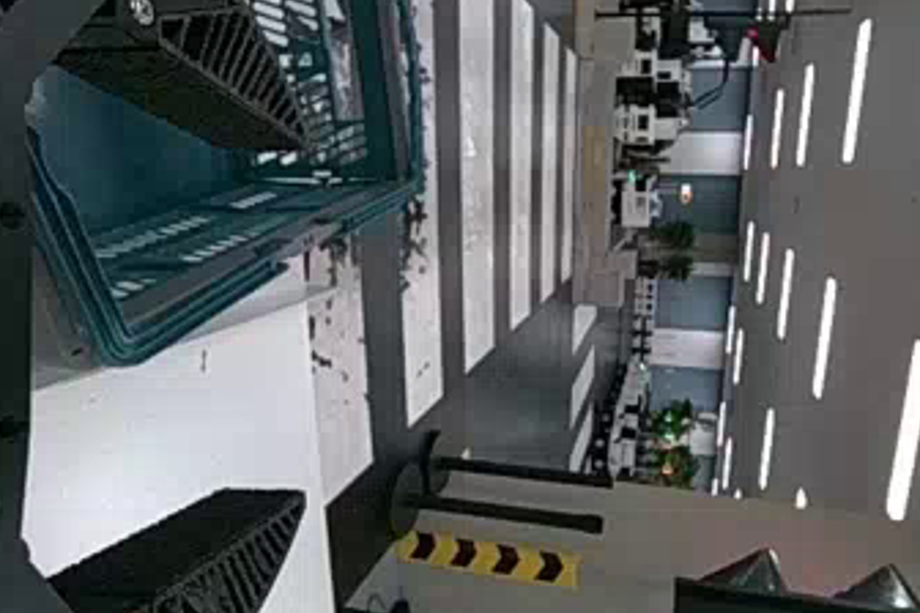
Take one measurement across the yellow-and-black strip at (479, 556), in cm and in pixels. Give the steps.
Real span ~ 79.5 cm
Opposite edges: (398, 544), (576, 572)
Span in the image = sqrt((576 - 398)**2 + (572 - 544)**2) = 180 px
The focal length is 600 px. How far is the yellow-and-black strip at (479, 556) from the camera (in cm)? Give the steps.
Depth = focal length * real span / span in the image = 600 * 79.5 / 180 = 265.0 cm
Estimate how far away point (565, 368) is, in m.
6.534
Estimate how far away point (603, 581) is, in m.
2.441
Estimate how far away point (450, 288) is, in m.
3.027
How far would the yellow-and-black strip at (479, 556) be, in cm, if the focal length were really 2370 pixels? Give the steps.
Depth = focal length * real span / span in the image = 2370 * 79.5 / 180 = 1046.8 cm
